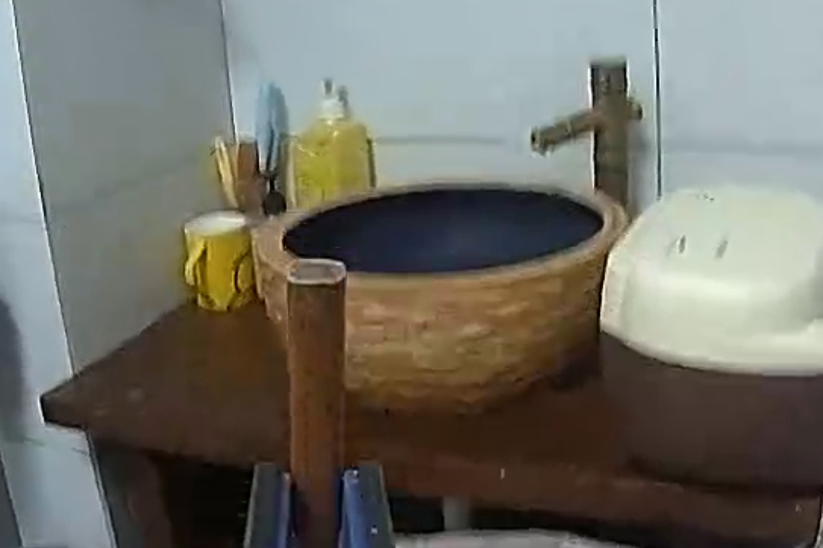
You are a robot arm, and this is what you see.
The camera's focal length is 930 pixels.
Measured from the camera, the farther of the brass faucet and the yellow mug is the yellow mug.
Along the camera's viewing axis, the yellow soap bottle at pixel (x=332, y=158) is 120 cm out.
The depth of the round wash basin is 79 cm.
